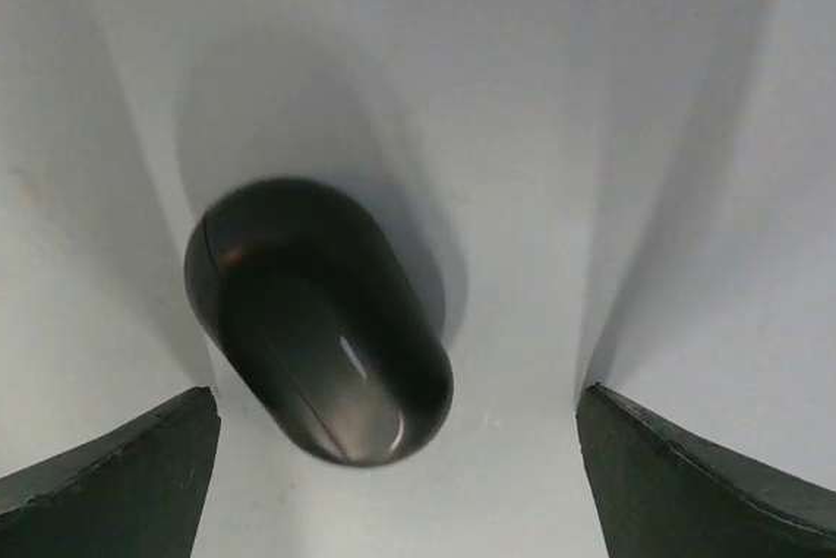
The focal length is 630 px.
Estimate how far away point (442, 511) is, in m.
0.17
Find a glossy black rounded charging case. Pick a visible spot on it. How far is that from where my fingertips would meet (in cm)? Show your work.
Where the fingertips would meet: at (396, 400), depth ≈ 14.9 cm
Glossy black rounded charging case: at (309, 311), depth ≈ 11.4 cm
Ahead = object depth - fingertip depth = 11.4 - 14.9 = -3.5 cm
Right of the fingertips ≈ -1.6 cm
Down from the fingertips ≈ -2.0 cm
Total distance = sqrt(ahead^2 + right^2 + down^2) = sqrt((-3.5)^2 + (-1.6)^2 + (-2.0)^2) = 4.3 cm
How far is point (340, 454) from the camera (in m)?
0.13
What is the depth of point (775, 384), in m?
0.15
